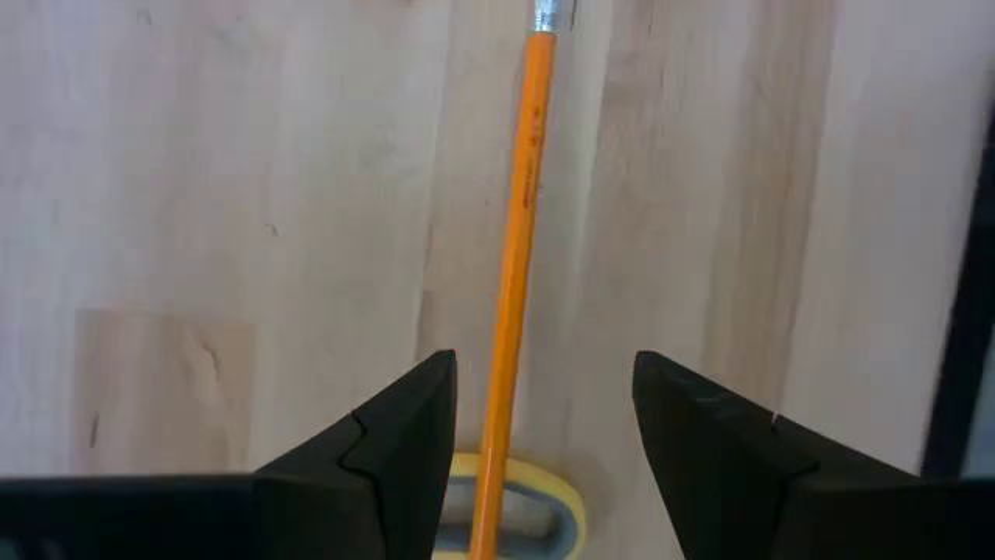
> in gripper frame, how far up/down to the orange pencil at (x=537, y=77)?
up 62 millimeters
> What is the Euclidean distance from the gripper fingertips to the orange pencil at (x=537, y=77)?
79 millimeters
